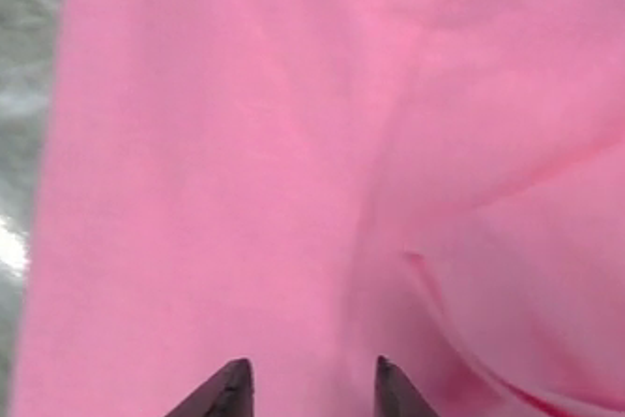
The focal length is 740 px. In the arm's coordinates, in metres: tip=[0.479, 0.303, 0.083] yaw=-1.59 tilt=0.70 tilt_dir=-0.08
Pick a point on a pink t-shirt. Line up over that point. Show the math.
Pink t-shirt: pixel (577, 161)
Spot straight below the gripper: (309, 317)
Offset right in the image ≈ 0.070 m
Offset up in the image ≈ 0.043 m
Image right, in the arm's axes = (cos(yaw), sin(yaw)) = (cos(-1.59), sin(-1.59)) = (-0.019, -1.000)
Image up, in the arm's axes = (-sin(yaw), cos(yaw)) = (1.000, -0.019)
Move = offset right × image right + offset up × image up = 0.070 × (-0.019, -1.000) + 0.043 × (1.000, -0.019) = (0.042, -0.071) m
New position = tip + move = (0.479, 0.303) + (0.042, -0.071) = (0.521, 0.232) m
Length of the move = √(0.042² + (-0.071)²) = 0.082 m
Lined up already (within 0.02 m)? 0.082 ≥ 0.02, so no
